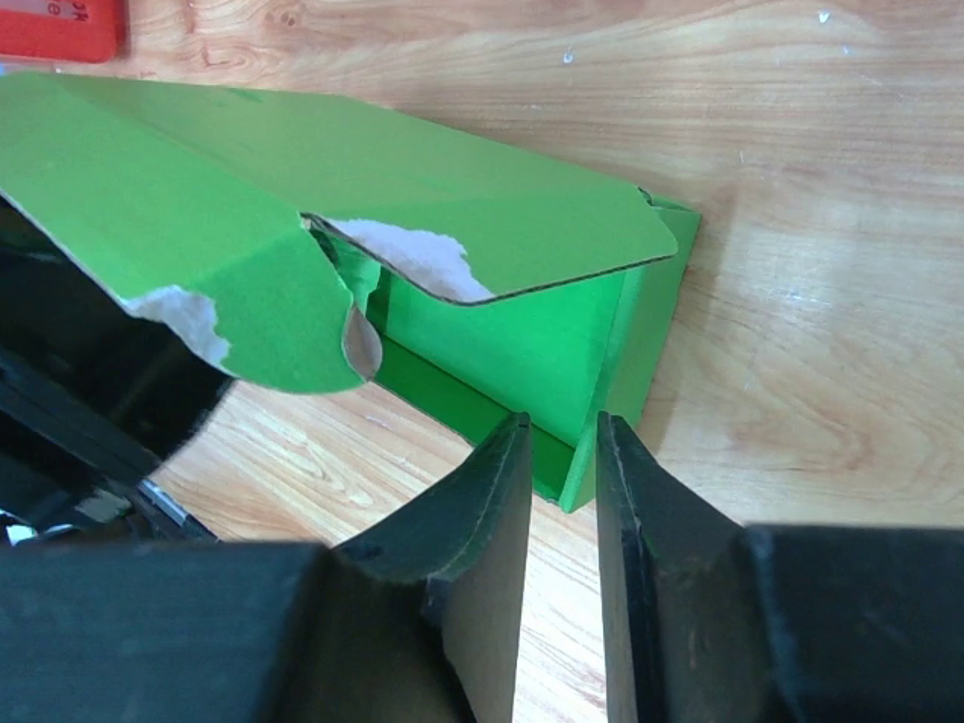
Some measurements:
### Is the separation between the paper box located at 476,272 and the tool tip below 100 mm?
Yep.

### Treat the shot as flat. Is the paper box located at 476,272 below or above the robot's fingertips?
Above.

